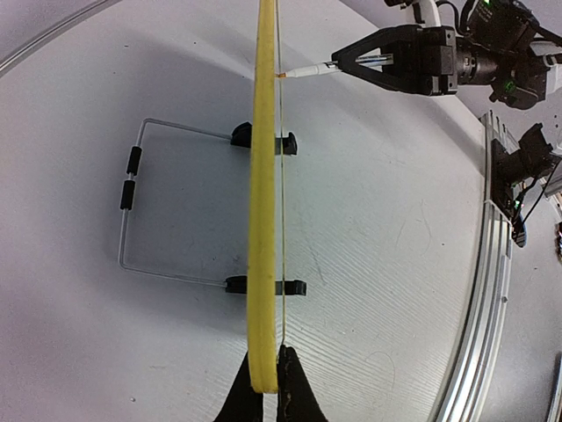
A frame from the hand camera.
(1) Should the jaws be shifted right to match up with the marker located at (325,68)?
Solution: yes
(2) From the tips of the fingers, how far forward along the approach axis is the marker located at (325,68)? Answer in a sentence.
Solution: Looking down the gripper's axis, the fingertips are behind the marker located at (325,68) by 20.5 cm.
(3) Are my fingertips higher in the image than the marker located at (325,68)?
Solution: No.
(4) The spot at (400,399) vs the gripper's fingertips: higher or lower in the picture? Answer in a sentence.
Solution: The spot at (400,399) is lower in the picture.
